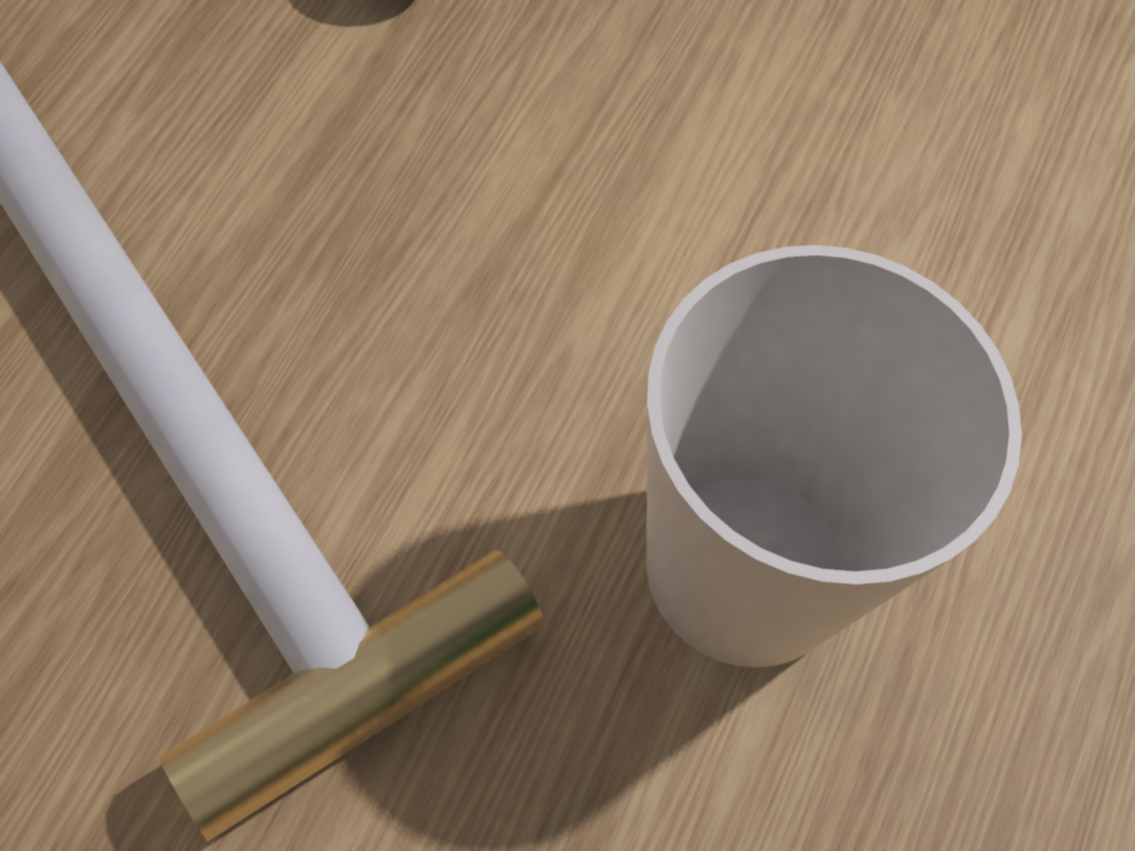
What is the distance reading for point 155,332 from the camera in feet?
1.439

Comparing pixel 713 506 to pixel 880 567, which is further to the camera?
pixel 713 506

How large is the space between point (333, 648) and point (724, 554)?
0.407 feet

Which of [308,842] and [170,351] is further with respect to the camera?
[170,351]

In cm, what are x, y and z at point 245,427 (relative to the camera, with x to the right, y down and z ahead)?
(-10.2, 0.1, 45.3)

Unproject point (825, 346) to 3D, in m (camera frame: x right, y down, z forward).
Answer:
(0.071, -0.022, 0.392)

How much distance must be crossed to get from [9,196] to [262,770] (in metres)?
0.208

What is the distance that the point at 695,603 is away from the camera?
38.9 centimetres

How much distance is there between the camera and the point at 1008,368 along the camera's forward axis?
19.02 inches

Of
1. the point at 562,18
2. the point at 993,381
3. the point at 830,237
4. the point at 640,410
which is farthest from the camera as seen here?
the point at 562,18

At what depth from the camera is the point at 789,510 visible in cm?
45.0

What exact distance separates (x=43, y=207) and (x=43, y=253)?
1.5cm

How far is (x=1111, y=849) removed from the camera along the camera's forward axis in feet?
1.360

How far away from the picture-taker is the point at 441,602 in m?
0.406

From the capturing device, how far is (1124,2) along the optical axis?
560 millimetres

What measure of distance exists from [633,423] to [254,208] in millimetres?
150

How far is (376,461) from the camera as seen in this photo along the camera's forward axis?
0.451 metres
